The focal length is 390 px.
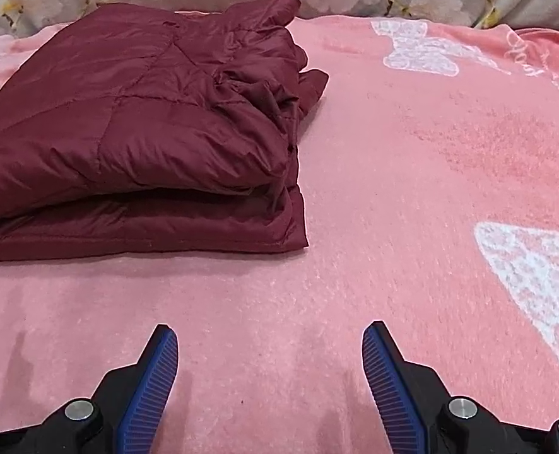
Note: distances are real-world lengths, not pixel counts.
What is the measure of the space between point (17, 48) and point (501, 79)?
0.854 meters

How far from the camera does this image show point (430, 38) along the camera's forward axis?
0.589 metres

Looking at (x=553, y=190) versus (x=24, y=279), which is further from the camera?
(x=553, y=190)

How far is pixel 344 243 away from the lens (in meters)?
0.211

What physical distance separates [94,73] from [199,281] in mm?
149

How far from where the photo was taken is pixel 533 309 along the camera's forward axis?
0.166 metres

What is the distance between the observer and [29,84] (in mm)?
220

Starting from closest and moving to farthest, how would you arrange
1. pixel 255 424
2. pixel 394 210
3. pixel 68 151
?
pixel 255 424, pixel 68 151, pixel 394 210

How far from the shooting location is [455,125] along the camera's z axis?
1.095ft

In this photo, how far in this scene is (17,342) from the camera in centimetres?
15.8

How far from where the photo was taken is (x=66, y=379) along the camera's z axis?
0.474 feet

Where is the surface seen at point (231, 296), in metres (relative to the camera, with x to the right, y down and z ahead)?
(-0.023, 0.033, 0.183)

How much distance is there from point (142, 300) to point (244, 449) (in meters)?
0.090

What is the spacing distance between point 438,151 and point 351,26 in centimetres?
44.6

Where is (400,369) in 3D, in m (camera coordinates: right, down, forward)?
(0.031, 0.036, 0.091)

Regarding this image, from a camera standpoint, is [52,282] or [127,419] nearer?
[127,419]

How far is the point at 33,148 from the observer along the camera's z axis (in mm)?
172

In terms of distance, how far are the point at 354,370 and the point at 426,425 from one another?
0.266 ft

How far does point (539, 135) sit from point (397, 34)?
14.43 inches

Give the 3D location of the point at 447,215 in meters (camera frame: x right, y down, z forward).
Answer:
(0.104, -0.007, 0.227)

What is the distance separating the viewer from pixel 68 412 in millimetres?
69

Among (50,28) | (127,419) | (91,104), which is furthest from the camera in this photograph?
(50,28)

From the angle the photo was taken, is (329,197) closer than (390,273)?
No
